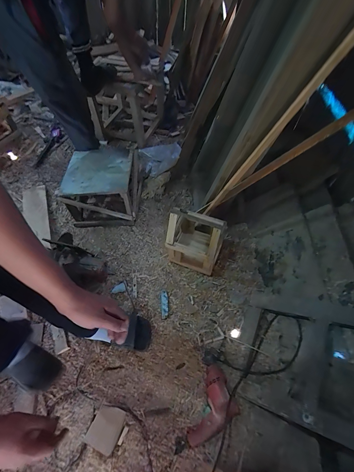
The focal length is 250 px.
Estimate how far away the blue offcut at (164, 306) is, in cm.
101.1
